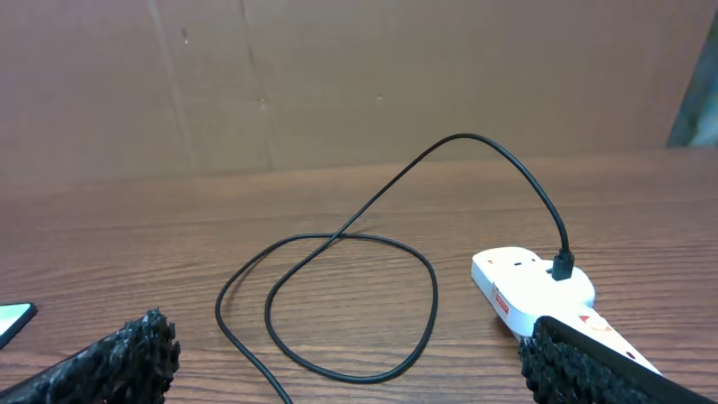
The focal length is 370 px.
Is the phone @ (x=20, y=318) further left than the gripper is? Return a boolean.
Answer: true
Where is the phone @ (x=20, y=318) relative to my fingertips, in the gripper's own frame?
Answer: left by 331 mm, down by 181 mm, forward by 200 mm
